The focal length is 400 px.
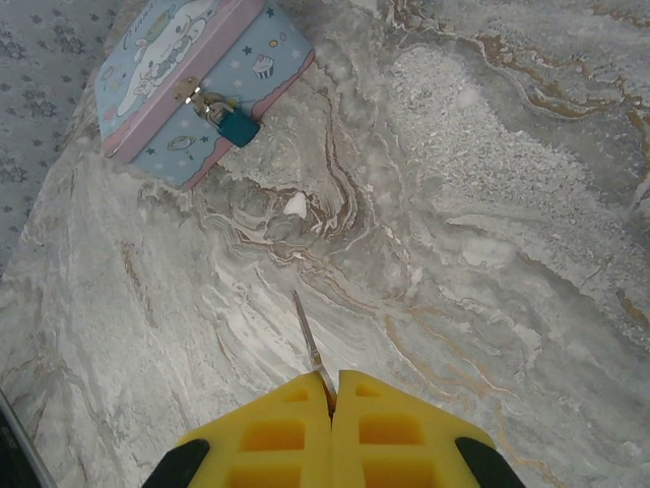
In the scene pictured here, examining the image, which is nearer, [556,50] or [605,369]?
[605,369]

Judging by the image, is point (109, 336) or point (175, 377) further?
point (109, 336)

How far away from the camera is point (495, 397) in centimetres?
17.3

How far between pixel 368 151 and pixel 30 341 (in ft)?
1.50

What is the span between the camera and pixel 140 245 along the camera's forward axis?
38.0cm

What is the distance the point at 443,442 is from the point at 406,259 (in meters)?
0.16

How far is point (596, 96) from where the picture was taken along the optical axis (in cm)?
18.4

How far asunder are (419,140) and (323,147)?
0.237 ft

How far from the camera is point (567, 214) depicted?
0.582 ft

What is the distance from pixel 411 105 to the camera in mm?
244

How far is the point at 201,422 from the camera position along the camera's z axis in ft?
0.88

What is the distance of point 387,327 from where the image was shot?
0.21 meters

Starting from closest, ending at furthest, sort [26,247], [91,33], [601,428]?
[601,428], [26,247], [91,33]

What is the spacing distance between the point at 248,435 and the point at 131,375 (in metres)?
0.31

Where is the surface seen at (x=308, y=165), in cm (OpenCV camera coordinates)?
(-1.3, -5.5, 28.1)

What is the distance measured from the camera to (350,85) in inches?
10.97

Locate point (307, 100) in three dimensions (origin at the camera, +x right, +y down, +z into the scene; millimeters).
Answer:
(-15, -109, 301)

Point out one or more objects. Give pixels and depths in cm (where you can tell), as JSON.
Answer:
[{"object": "padlock", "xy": [239, 126], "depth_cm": 31.3}, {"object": "key", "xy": [314, 352]}, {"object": "tin", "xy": [164, 60], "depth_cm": 29.2}]
